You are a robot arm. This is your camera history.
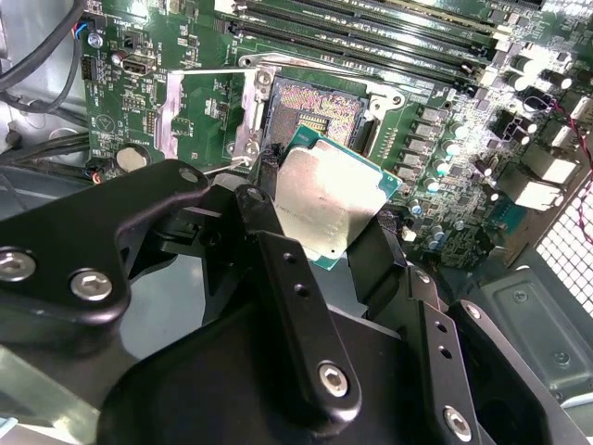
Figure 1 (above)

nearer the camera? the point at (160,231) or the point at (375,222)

The point at (160,231).

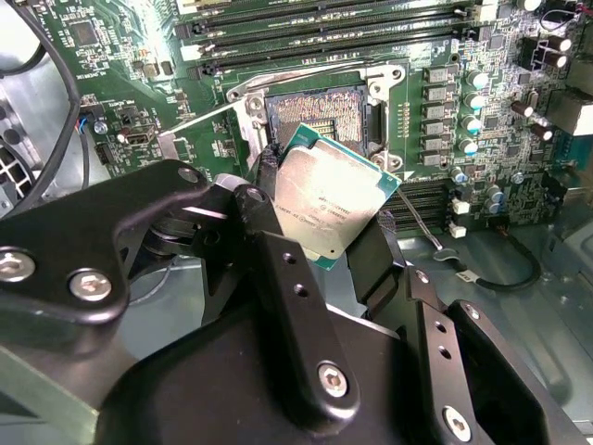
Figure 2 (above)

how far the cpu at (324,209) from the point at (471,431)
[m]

Around 0.09 m.

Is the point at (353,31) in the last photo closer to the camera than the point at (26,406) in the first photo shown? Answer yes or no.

No.

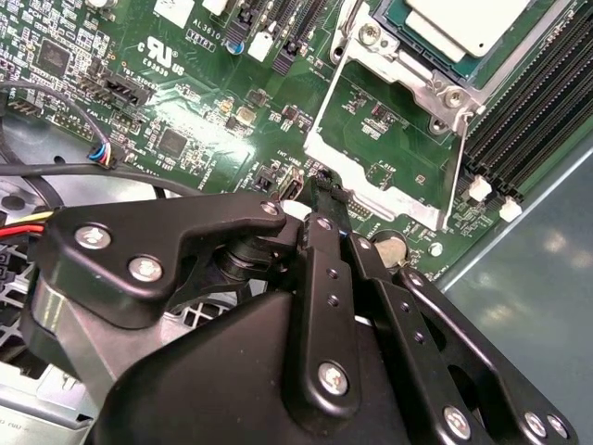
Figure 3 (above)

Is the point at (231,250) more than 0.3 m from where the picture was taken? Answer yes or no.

No.

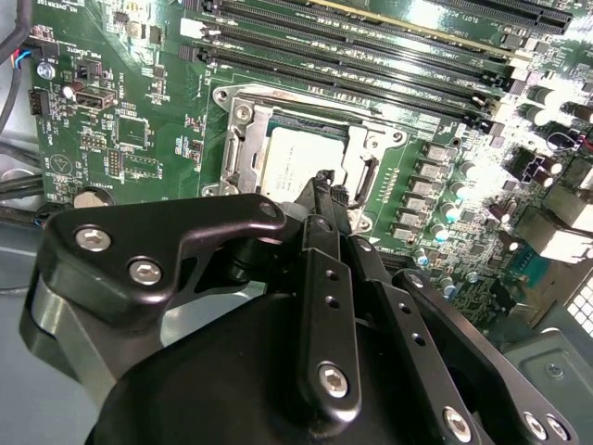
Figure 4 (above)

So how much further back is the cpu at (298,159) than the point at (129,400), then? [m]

Around 0.14 m.

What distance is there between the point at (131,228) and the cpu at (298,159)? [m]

Around 0.13 m.

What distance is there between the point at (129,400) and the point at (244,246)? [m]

Around 0.06 m.

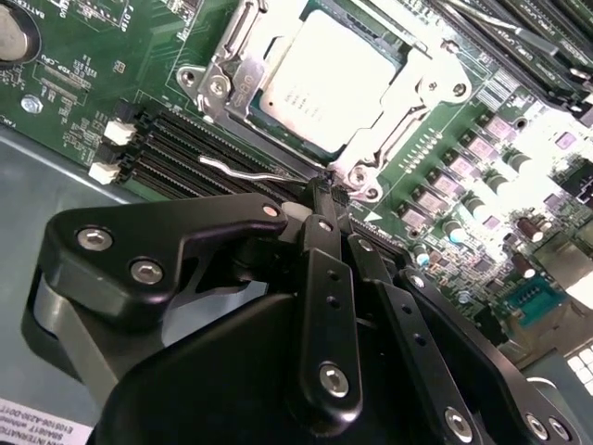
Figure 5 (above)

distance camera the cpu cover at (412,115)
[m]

Around 0.15 m.

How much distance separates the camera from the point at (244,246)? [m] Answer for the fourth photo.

Around 0.11 m.

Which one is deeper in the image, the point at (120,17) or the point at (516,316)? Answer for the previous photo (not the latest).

The point at (516,316).

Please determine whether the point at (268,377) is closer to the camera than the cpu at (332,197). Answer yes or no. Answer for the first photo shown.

Yes.

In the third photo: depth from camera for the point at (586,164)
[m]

Around 0.17 m.

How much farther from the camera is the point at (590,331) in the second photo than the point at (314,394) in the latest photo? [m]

0.13 m.

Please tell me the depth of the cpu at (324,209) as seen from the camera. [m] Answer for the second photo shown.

Around 0.14 m.

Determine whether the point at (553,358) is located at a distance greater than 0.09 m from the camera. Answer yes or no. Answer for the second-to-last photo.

Yes.

